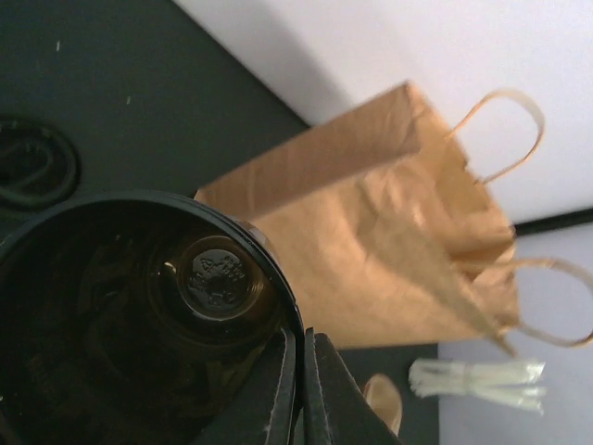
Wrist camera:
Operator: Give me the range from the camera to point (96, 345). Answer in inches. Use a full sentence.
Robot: Along the camera's viewing axis, point (96, 345) is 4.9in out.
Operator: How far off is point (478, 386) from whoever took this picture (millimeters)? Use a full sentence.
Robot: Along the camera's viewing axis, point (478, 386) is 675mm out.
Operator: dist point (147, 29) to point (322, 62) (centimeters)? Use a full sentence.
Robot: The vector from point (147, 29) to point (322, 62) has a length of 27.6cm.
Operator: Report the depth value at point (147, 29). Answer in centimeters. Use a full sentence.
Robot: From the viewpoint of this photo, point (147, 29) is 49.4cm away.
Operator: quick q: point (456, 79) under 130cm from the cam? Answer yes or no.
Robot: Yes
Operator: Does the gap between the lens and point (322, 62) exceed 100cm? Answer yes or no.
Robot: No
